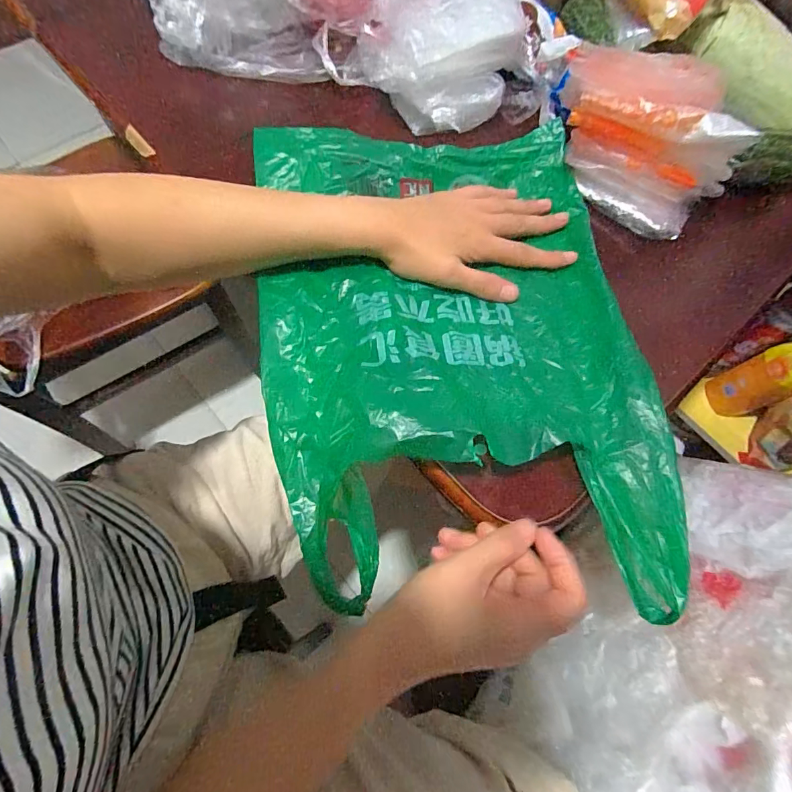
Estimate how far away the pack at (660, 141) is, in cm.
36.5
